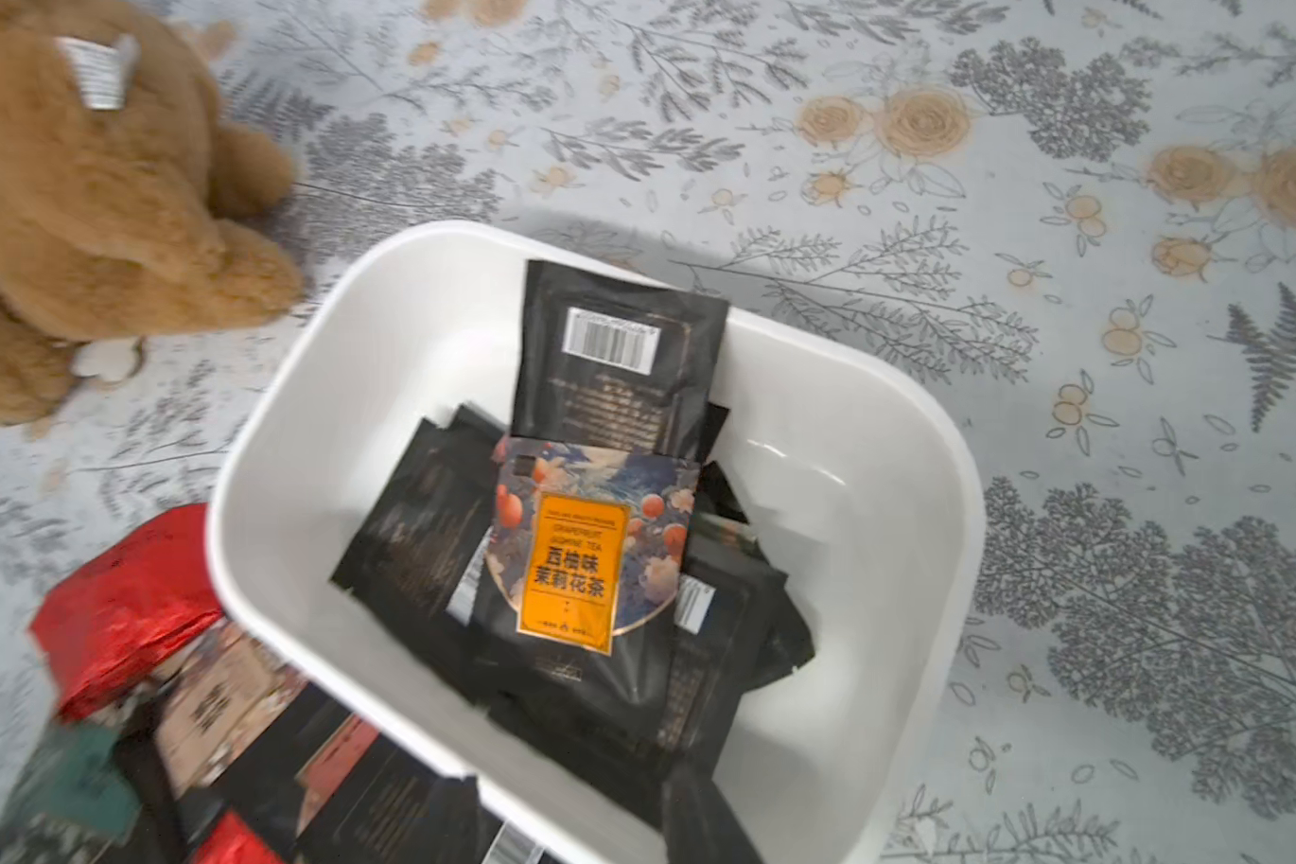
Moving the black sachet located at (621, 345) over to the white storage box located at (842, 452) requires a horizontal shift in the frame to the right.
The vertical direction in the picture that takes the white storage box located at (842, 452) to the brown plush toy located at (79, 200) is up.
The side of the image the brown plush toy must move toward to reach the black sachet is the right.
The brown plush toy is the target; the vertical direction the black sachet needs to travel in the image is up.
